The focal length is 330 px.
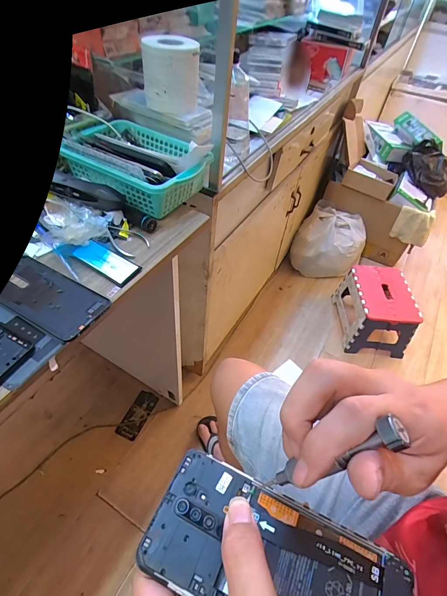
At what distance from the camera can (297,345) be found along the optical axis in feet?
4.269

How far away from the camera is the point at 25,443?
99.3cm

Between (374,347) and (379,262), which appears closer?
(374,347)

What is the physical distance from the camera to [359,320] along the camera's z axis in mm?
1226

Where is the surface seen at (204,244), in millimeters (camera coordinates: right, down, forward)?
(-43, -116, 731)

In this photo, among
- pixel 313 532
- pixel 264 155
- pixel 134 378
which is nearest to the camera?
pixel 313 532

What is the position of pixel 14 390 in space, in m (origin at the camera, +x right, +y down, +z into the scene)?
(-0.219, 0.097, 0.348)

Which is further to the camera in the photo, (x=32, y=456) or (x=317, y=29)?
(x=317, y=29)

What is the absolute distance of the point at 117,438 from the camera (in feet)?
3.359

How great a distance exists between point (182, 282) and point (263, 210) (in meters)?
0.400

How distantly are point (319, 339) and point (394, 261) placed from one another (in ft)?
2.124

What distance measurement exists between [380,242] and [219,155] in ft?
4.063

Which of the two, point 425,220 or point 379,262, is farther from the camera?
point 379,262

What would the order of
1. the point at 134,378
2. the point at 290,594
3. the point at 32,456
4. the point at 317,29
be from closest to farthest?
the point at 290,594, the point at 32,456, the point at 134,378, the point at 317,29

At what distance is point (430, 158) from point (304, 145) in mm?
798

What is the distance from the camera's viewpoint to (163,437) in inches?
40.63

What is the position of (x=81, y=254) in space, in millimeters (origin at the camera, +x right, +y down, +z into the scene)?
(-199, -61, 469)

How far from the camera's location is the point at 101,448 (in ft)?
3.285

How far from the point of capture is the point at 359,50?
4.218 ft

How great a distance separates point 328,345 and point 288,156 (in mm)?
732

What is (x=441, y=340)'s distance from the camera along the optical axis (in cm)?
134.3

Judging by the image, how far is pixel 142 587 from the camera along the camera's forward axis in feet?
0.627

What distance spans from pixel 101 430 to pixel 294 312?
0.878m
